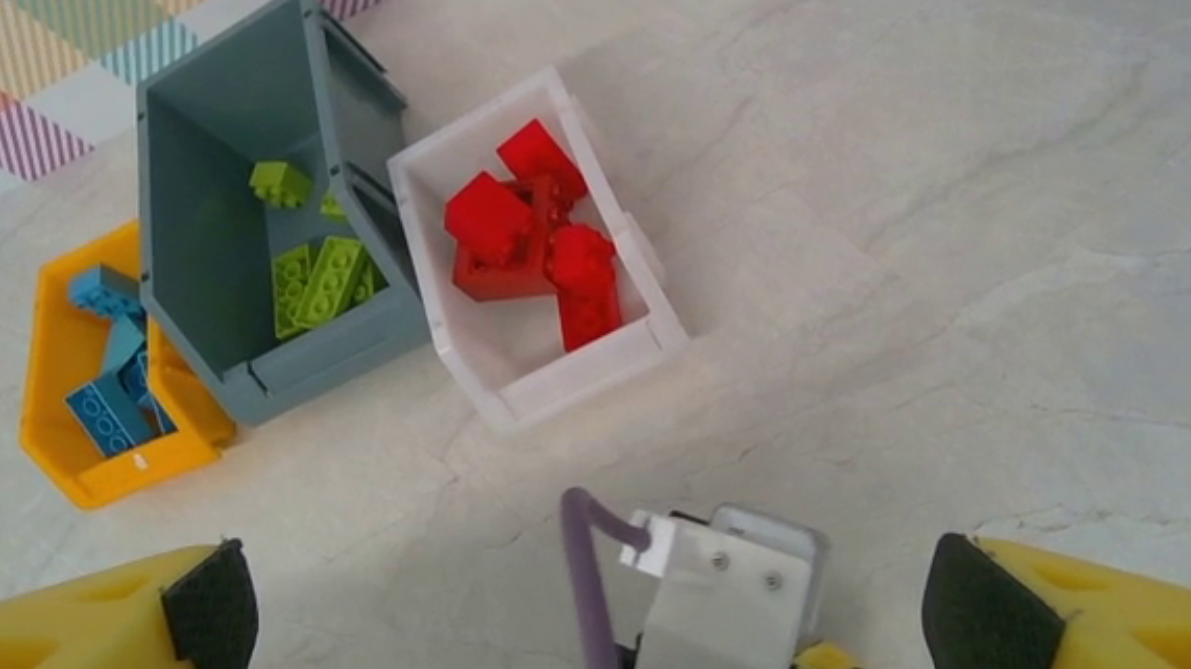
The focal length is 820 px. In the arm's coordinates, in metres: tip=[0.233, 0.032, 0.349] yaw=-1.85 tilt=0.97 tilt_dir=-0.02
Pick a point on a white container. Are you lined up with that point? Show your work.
White container: at (497, 347)
Spot straight below the gripper: (846, 654)
Error right in the image ≈ -0.179 m
Error up in the image ≈ 0.175 m
Image right, in the arm's axes = (cos(yaw), sin(yaw)) = (cos(-1.85), sin(-1.85)) = (-0.276, -0.961)
Image up, in the arm's axes = (-sin(yaw), cos(yaw)) = (0.961, -0.276)
Move = error right × image right + error up × image up = -0.179 × (-0.276, -0.961) + 0.175 × (0.961, -0.276) = (0.218, 0.124) m
New position = tip + move = (0.233, 0.032) + (0.218, 0.124) = (0.451, 0.156) m
Length of the move = √(0.218² + 0.124²) = 0.251 m
Lined up (within 0.02 m)? 0.251 ≥ 0.02, so no
